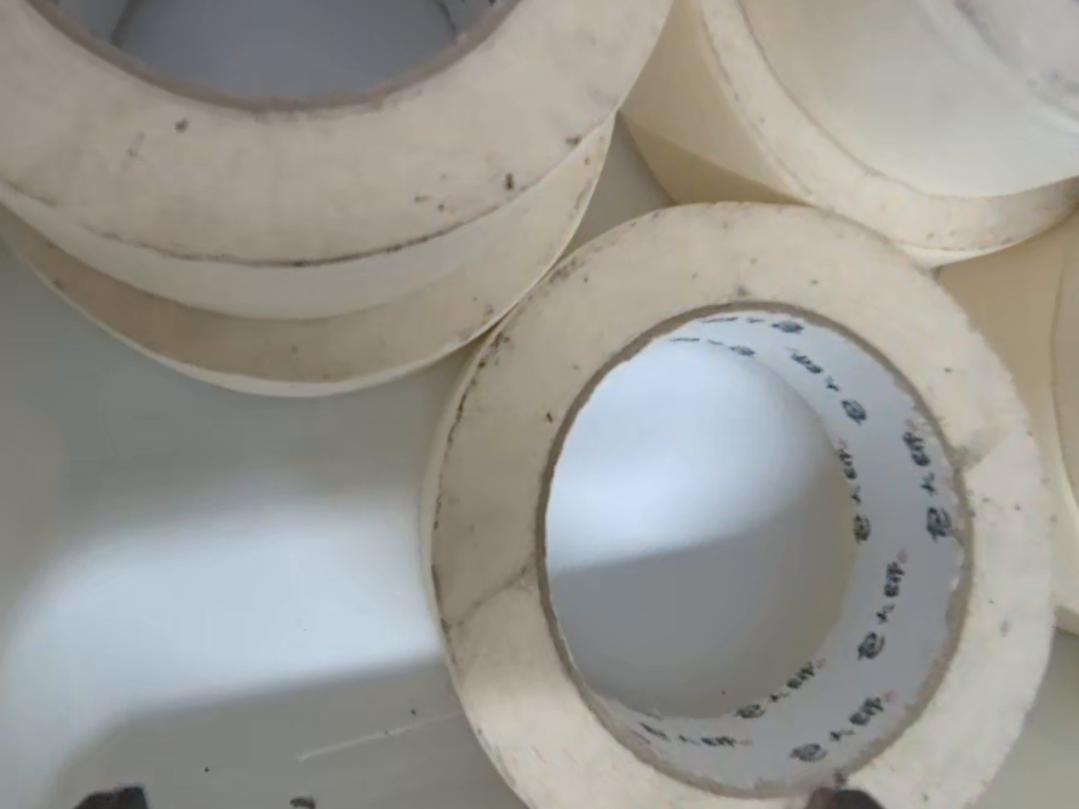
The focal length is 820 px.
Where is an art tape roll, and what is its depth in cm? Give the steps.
Location: (778, 286)
Endpoints: (450, 666), (1029, 427)
Size in pixels = sqrt((1029 - 450)^2 + (666 - 427)^2) = 626 px
True size: about 11.5 cm
Distance = focal length * true size / size in pixels = 820 * 11.5 / 626 = 15.1 cm
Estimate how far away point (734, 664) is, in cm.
18.8
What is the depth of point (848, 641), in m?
0.17
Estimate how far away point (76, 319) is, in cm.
16.2
